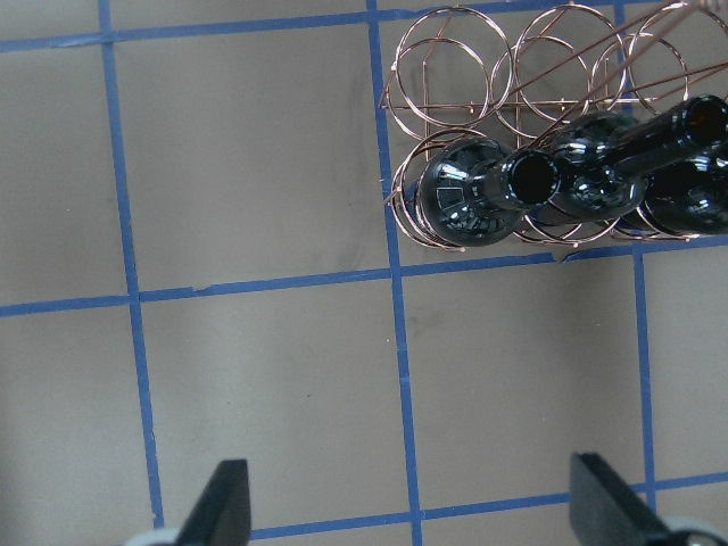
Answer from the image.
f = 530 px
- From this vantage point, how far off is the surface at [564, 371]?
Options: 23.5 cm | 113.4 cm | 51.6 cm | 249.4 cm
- 51.6 cm
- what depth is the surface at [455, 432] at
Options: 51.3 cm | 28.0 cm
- 51.3 cm
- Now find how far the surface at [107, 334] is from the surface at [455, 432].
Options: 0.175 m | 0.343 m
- 0.343 m
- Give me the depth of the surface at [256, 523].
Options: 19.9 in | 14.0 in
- 19.9 in
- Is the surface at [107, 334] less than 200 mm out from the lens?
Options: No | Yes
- No
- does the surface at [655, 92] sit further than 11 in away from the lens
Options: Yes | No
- Yes
